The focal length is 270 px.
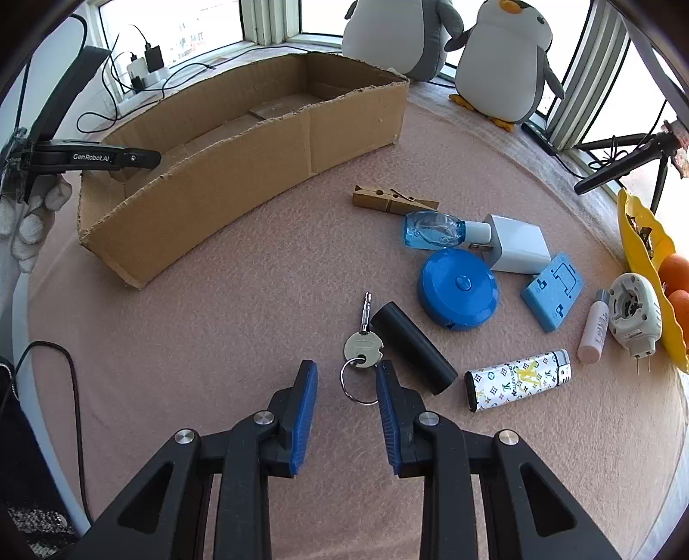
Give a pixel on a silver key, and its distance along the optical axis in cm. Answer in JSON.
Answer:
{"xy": [363, 345], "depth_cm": 13.6}

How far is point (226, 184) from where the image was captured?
0.134 meters

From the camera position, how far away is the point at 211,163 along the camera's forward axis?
0.379 ft

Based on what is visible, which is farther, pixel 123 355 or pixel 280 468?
pixel 123 355

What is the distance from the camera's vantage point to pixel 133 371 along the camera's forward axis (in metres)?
0.122

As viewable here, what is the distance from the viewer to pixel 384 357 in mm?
134

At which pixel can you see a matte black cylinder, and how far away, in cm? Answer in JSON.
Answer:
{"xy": [414, 347], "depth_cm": 12.3}

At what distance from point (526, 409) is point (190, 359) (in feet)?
0.648

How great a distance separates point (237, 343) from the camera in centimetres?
13.5

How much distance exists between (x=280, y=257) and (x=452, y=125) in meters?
0.253

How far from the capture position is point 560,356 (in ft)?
0.412

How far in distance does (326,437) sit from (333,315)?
0.064 metres

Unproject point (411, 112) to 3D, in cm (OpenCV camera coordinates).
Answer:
(7.6, -21.7, 24.6)

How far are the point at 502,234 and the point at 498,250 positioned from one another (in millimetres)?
12

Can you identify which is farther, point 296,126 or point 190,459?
point 296,126

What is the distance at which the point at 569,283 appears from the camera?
153 mm

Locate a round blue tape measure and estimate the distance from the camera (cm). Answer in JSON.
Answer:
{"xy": [457, 290], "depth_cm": 13.8}

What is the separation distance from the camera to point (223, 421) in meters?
0.117

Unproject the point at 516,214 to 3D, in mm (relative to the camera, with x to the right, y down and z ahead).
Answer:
(146, -73, 185)

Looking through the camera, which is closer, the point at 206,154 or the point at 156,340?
the point at 206,154
